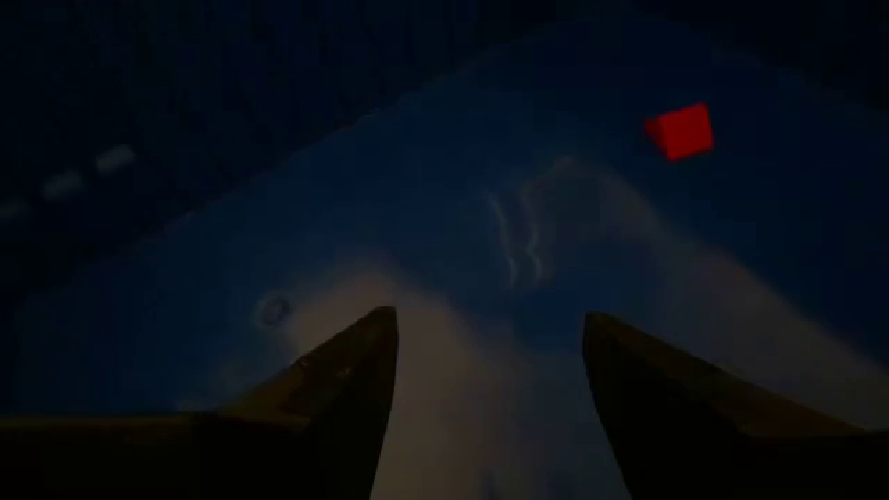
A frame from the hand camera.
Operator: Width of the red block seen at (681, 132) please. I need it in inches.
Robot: 1.4 inches
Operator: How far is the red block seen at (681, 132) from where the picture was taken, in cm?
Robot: 28.1 centimetres
